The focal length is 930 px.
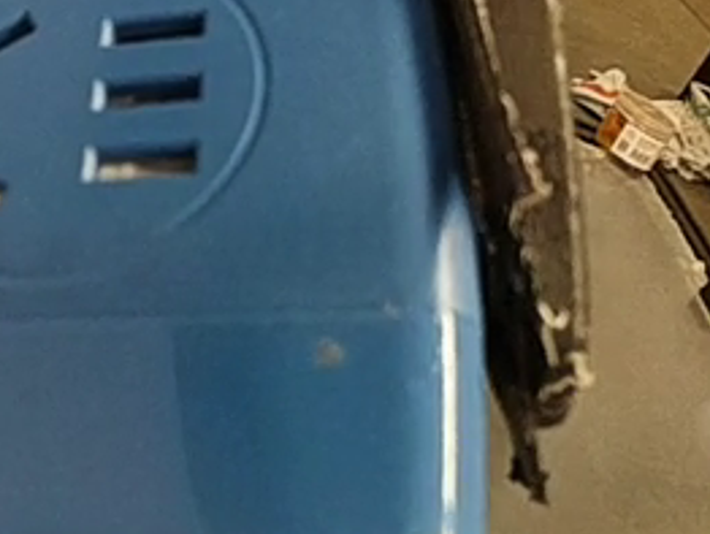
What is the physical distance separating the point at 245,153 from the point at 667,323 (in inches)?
28.88

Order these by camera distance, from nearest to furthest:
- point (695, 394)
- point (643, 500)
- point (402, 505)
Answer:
point (402, 505), point (643, 500), point (695, 394)

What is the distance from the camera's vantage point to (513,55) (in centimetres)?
6.7

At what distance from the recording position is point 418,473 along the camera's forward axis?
55 mm

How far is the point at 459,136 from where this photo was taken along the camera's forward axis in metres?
0.068

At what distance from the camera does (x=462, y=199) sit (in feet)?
0.212

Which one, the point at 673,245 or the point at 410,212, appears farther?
the point at 673,245

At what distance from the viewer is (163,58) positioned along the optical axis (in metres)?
0.068

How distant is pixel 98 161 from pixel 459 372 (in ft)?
0.099

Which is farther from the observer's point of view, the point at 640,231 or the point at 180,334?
the point at 640,231

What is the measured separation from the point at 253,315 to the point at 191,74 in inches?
0.80

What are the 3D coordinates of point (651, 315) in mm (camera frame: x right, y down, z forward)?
(245, 37, 742)

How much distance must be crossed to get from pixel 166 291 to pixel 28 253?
11 mm

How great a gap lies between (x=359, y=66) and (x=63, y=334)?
2.8 cm

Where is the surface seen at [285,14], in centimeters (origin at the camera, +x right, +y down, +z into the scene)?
(-0.5, -1.9, 6.9)

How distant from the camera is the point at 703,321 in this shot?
0.784m

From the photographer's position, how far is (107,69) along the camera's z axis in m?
0.068

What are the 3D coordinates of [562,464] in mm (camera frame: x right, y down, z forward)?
(128, 117, 550)

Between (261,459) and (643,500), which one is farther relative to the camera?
(643,500)

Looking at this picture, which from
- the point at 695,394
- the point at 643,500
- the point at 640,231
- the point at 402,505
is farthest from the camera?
the point at 640,231

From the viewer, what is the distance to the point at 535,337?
2.55 inches

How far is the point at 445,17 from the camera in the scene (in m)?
0.072
